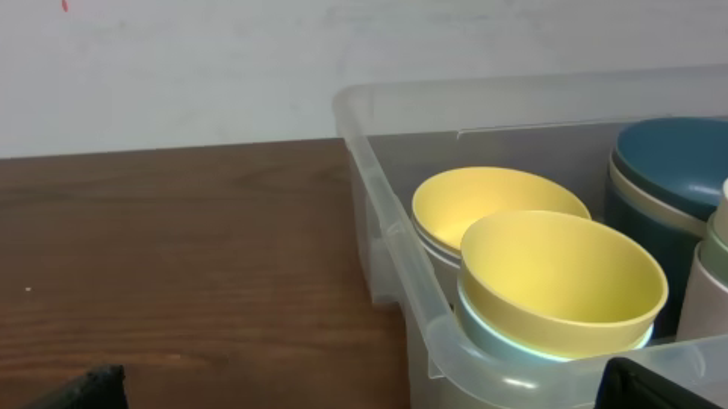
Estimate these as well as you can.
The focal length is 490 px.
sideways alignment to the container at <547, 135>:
15.8 centimeters to the right
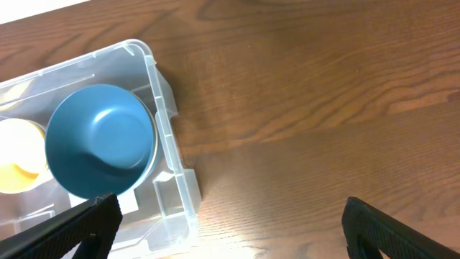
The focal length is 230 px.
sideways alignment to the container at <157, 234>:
10.8 centimeters to the left
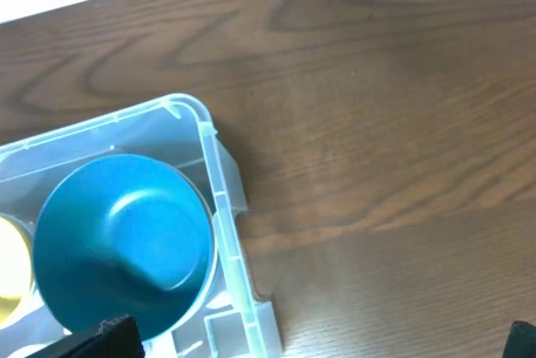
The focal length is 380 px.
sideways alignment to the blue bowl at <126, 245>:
20.1 centimeters to the left
